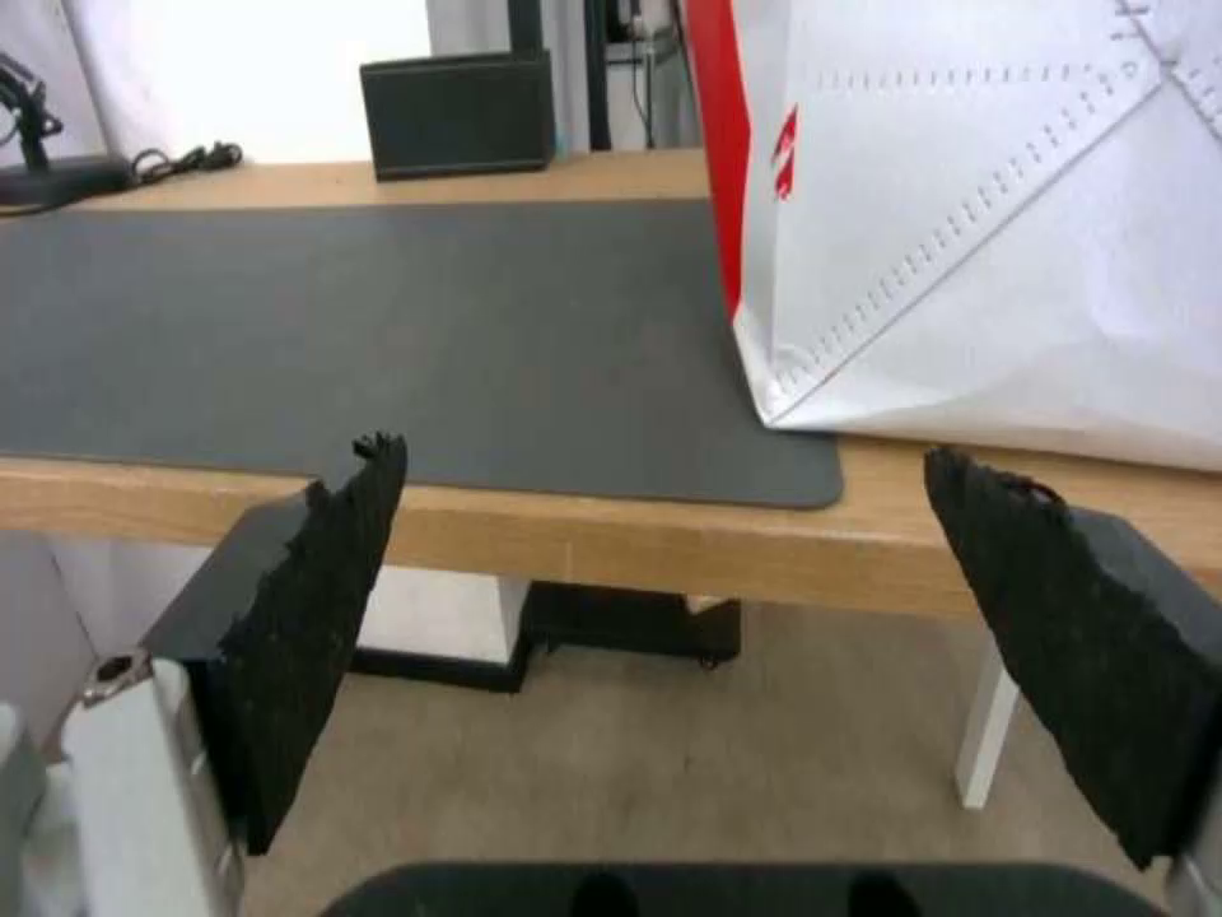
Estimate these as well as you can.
### What is the longest dimension of the black box in cm? Digits only.
21.1

### Along the viewing direction, how far away is the bag in cm? Digits only.
19.3

